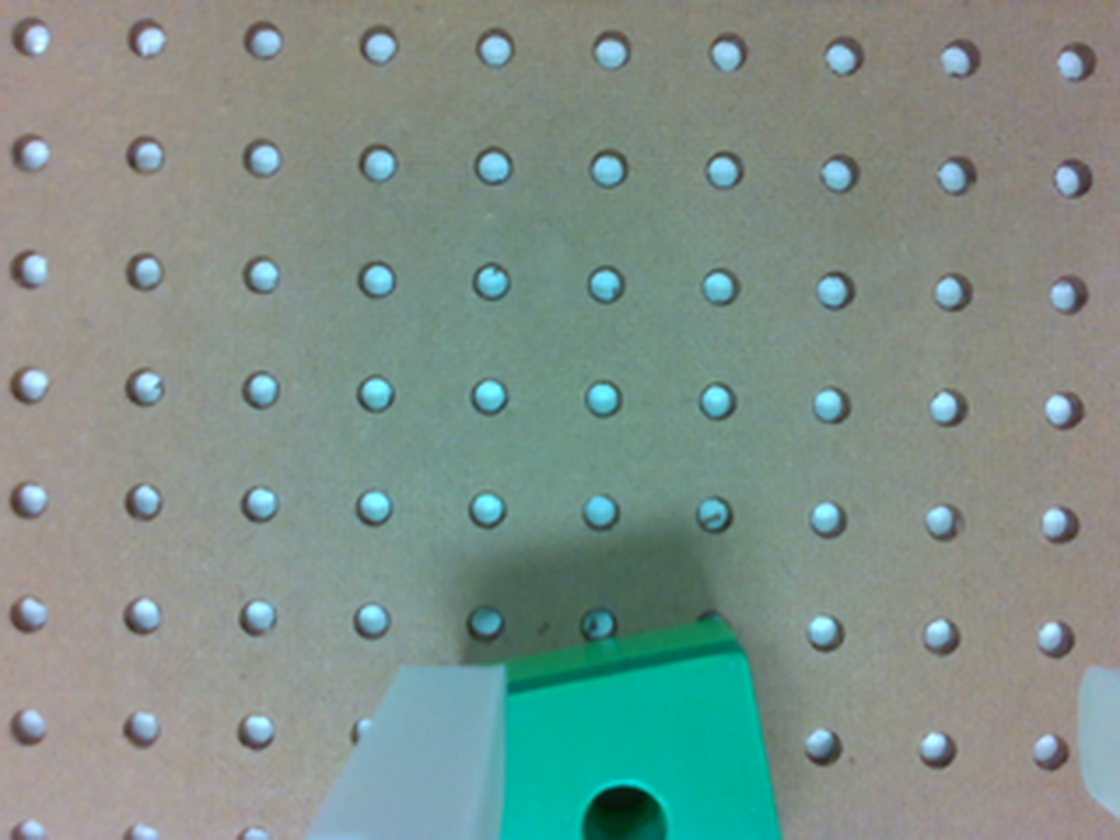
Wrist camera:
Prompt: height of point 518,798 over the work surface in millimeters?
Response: 31

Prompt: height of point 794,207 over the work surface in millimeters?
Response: 0

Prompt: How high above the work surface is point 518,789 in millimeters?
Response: 31

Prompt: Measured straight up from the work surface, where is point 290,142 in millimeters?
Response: 0

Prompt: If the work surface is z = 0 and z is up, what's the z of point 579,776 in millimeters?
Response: 31

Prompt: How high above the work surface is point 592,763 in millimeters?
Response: 31

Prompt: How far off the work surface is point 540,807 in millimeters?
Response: 31

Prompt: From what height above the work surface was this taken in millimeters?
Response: 238

